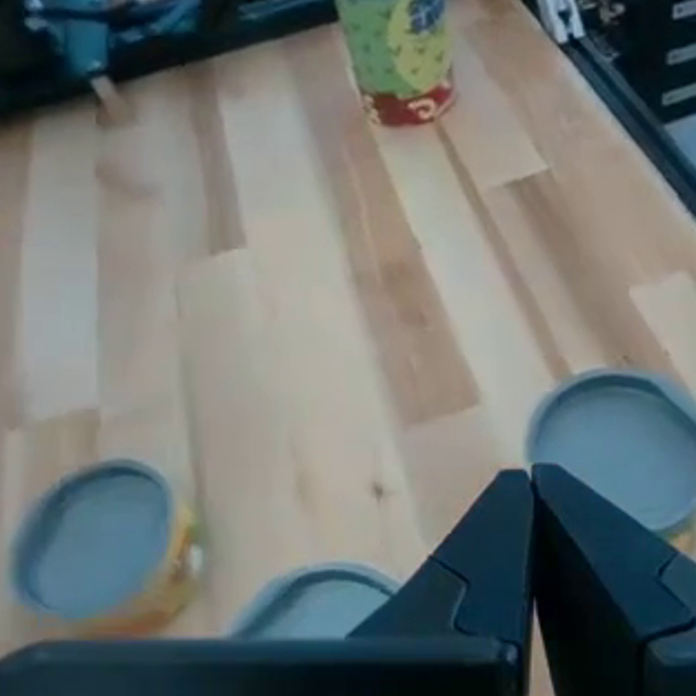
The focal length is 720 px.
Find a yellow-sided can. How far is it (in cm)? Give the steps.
Pixel: (107, 552)
Edge pixels: (12, 549), (201, 549)
Size in pixels = 201 - 12 = 189 px
True size: about 6.9 cm
Distance from the camera = focal length * true size / size in pixels = 720 * 6.9 / 189 = 26.3 cm
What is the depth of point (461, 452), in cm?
31.4
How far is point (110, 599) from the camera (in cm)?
26.1
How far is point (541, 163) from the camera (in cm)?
41.8
